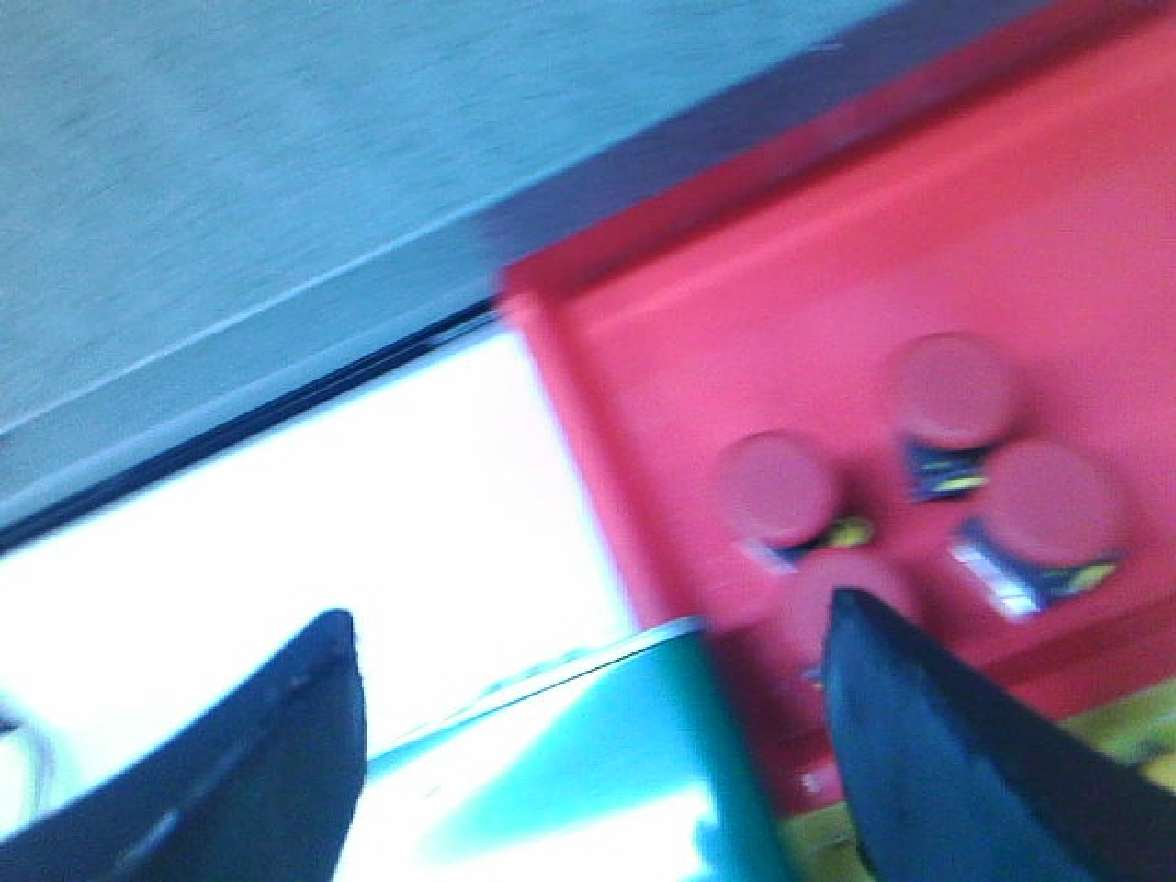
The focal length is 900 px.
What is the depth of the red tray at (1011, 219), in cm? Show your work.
Physical size ≈ 23.2 cm
Edge pixels: (841, 162), (1055, 716)
Size in the image = √((1055 − 841)² + (716 − 162)²) = 594 px
Distance = focal length × physical size ÷ size in the image = 900 × 23.2 ÷ 594 = 35.2 cm
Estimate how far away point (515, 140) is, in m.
0.334
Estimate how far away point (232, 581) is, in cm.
41.7
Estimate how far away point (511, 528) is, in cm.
38.7
